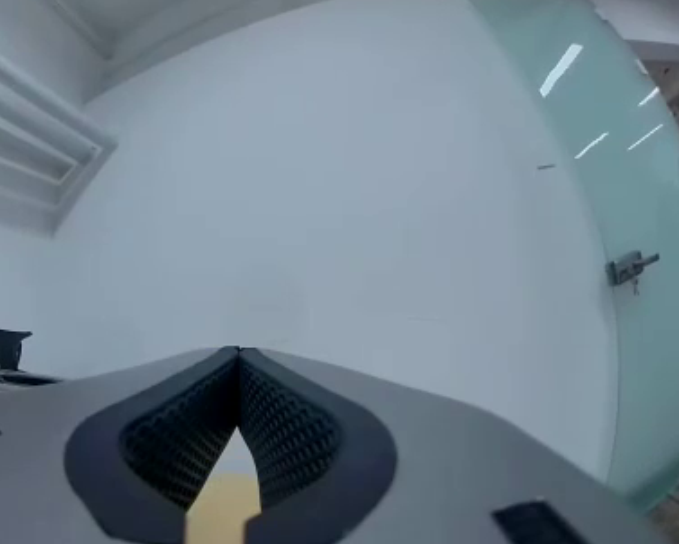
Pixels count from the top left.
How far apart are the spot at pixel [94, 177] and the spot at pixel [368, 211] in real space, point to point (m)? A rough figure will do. ~1.39m
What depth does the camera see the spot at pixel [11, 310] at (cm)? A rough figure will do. ~71cm
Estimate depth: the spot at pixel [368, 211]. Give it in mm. ~898mm
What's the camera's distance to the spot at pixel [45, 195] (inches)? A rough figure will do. ~36in
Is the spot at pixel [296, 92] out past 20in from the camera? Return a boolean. true
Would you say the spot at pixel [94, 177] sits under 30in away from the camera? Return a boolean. false
